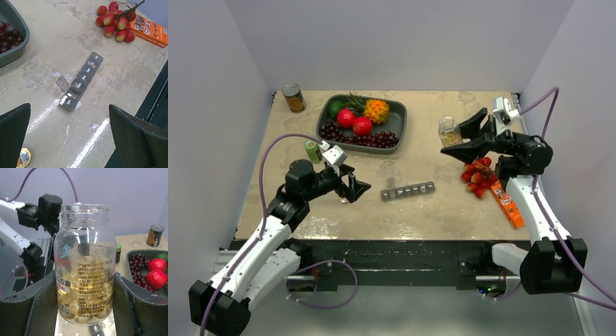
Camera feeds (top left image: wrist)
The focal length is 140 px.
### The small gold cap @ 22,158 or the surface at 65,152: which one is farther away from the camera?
The surface at 65,152.

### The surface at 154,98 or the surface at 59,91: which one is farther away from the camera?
The surface at 154,98.

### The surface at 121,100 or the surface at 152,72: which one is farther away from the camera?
The surface at 152,72.

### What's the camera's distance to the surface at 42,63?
0.377 m.

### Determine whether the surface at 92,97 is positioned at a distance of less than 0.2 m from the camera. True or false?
False.

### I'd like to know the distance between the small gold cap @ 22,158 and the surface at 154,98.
0.403 m.

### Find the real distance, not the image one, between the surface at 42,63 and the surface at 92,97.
0.169 m.

